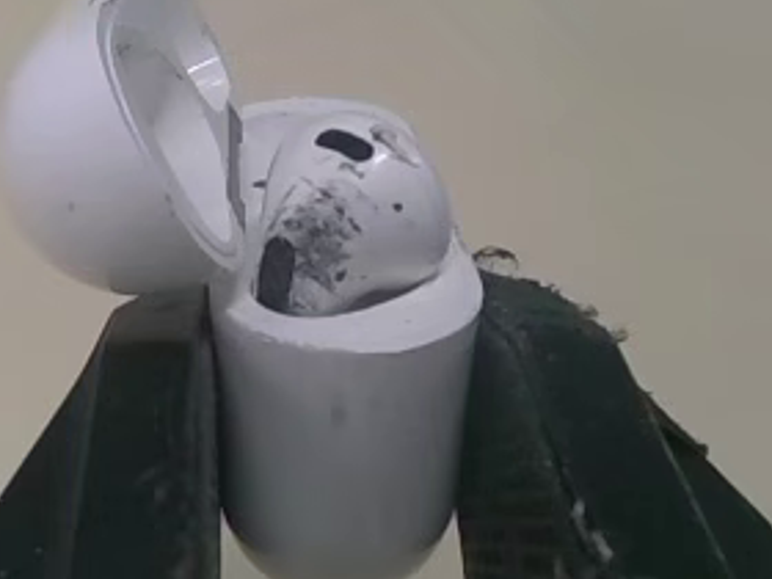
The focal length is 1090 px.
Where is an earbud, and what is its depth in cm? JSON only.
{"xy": [357, 208], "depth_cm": 7.6}
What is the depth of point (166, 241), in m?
0.074
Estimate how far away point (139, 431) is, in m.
0.066
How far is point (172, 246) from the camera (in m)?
0.075
